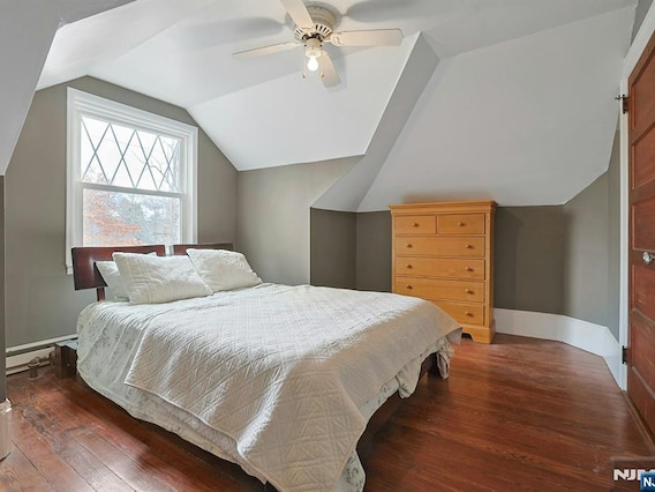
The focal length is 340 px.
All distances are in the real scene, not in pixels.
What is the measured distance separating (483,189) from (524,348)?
5.42 ft

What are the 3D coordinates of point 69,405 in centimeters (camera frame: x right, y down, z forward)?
(-164, 101, 211)

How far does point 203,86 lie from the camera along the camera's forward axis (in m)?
3.21

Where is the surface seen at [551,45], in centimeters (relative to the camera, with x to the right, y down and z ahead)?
(158, -141, 249)

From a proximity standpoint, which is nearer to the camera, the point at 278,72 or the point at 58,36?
the point at 58,36

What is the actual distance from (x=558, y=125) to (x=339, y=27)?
202 centimetres

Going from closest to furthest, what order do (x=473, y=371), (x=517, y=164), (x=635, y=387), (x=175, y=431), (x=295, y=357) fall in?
(x=295, y=357)
(x=175, y=431)
(x=635, y=387)
(x=473, y=371)
(x=517, y=164)

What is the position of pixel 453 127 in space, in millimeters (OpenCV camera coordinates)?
(1175, -1105, 3259)

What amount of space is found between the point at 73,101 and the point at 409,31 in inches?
110

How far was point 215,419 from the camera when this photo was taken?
144 cm

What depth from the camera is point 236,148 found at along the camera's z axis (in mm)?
4059

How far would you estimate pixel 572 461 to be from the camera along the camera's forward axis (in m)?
1.67

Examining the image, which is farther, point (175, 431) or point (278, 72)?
point (278, 72)

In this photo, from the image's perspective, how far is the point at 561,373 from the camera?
9.05 ft

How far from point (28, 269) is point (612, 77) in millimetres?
4630

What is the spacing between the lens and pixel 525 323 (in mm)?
3822

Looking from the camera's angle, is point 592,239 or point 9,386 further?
point 592,239

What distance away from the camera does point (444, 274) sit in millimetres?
3758

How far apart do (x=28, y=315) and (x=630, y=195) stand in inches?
172

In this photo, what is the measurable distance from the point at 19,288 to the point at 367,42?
3.09 metres

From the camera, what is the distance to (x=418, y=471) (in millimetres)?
1593

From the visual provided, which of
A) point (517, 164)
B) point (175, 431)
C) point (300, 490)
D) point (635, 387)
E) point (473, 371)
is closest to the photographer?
point (300, 490)

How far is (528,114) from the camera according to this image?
9.73 feet
